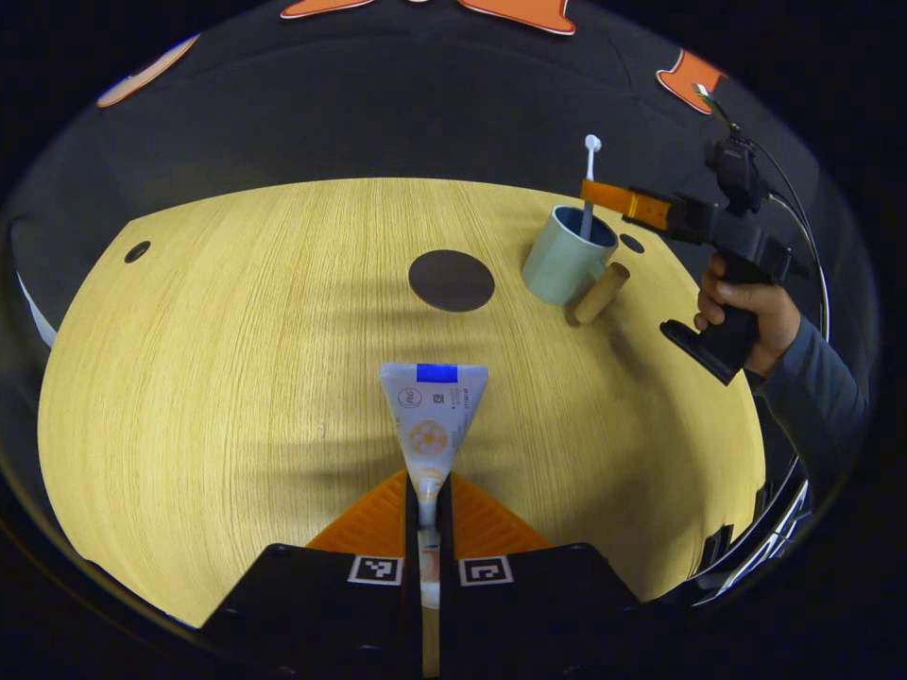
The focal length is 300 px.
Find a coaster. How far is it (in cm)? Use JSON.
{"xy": [451, 280], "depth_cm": 37.2}
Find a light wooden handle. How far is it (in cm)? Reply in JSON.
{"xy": [601, 293], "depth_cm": 29.1}
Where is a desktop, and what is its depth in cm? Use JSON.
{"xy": [219, 359], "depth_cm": 27.8}
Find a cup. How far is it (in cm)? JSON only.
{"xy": [564, 264], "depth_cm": 31.5}
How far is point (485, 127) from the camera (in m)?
0.404
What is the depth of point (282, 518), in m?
0.203
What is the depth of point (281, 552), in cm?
6.5
